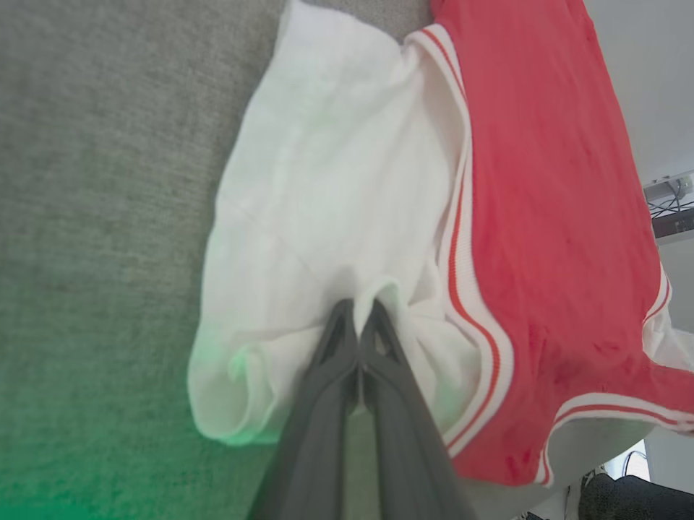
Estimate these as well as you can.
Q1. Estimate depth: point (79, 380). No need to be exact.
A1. Point (79, 380) sits about 7 cm away.

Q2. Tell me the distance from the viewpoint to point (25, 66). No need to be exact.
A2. The camera is 7 cm from point (25, 66).

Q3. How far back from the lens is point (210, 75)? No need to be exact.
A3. That's 9 cm.

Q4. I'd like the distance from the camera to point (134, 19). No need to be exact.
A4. Close to 8 cm.

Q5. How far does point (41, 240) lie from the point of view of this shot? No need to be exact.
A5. Estimated at 7 cm.

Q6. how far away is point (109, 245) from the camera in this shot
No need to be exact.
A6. Approximately 8 cm.

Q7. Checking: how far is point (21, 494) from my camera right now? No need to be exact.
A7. Around 7 cm.

